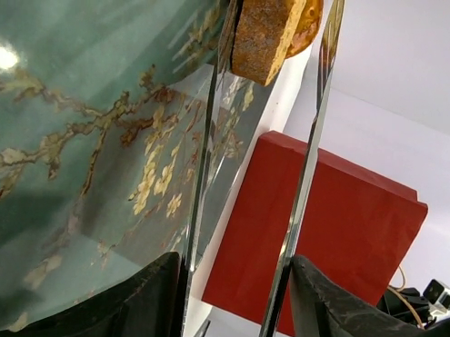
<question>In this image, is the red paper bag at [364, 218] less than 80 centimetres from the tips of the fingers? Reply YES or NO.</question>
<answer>YES</answer>
